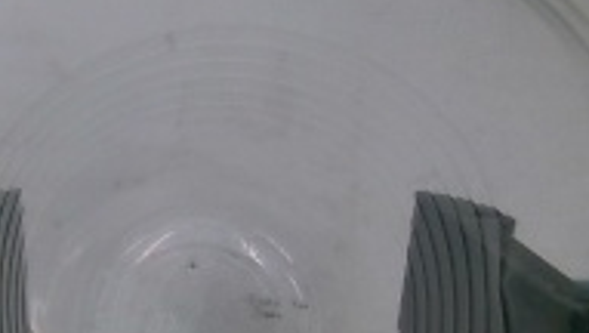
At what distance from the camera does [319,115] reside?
0.197 metres

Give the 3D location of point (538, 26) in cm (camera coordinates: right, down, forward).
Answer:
(7.0, -4.1, 22.3)

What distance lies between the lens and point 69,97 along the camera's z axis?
186 mm

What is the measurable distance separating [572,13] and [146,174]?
0.136 metres

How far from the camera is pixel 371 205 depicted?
18.8cm

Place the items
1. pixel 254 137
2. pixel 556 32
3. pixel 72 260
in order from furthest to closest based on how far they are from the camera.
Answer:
pixel 556 32, pixel 254 137, pixel 72 260

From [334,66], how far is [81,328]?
10.5 cm

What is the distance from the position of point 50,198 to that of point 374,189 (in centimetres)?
8.8

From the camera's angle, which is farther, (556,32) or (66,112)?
(556,32)

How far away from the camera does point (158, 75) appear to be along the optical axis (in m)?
0.194

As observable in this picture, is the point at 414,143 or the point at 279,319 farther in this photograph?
the point at 414,143

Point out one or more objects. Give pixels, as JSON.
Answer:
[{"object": "clear cup", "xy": [266, 245]}]

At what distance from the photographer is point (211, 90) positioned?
0.195m

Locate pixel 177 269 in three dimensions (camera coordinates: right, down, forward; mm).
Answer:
(-31, 27, 171)

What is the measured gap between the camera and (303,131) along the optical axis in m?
0.194

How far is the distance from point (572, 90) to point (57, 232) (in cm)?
15.3

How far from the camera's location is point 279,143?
0.191 meters

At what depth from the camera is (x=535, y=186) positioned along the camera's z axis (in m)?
0.198
